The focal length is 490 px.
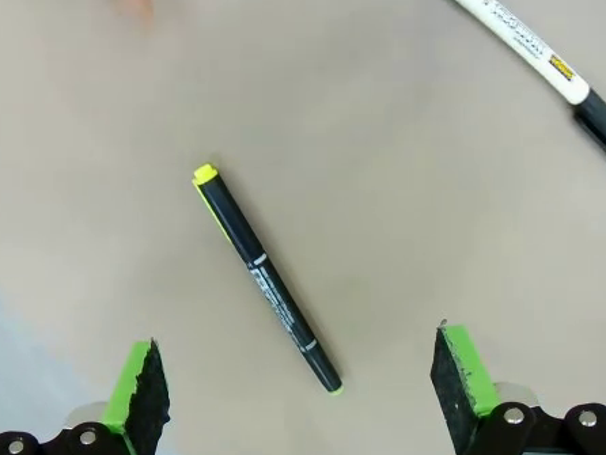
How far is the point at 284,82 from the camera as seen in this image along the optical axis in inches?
7.75

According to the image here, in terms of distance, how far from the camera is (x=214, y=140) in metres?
0.209

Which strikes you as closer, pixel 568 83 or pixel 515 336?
pixel 568 83

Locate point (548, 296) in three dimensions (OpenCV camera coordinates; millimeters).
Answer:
(124, 36, 227)

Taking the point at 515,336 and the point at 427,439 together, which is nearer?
the point at 515,336

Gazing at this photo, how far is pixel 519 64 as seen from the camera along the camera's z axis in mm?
185

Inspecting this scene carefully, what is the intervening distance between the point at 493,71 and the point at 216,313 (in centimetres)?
17.3

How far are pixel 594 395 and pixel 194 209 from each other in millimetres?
255

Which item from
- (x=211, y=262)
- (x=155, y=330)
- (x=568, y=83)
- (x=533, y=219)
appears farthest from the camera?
(x=155, y=330)

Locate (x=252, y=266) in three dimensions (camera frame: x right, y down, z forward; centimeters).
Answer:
(-2.3, 1.8, 22.2)

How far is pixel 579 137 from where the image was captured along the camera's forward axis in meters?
0.194

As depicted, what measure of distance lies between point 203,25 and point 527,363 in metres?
0.235

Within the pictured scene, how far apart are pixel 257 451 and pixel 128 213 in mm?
167

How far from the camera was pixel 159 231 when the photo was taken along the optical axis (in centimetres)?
22.9

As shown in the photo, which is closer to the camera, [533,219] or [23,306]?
[533,219]

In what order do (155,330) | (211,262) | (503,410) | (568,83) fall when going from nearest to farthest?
1. (503,410)
2. (568,83)
3. (211,262)
4. (155,330)

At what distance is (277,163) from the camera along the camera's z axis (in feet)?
0.693

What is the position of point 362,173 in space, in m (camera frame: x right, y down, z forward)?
(0.026, -0.023, 0.210)

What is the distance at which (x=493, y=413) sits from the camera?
9.7cm

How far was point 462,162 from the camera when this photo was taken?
0.204 metres

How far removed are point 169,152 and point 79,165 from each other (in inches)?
1.89

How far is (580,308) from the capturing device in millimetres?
228

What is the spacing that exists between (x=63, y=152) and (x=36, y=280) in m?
0.082
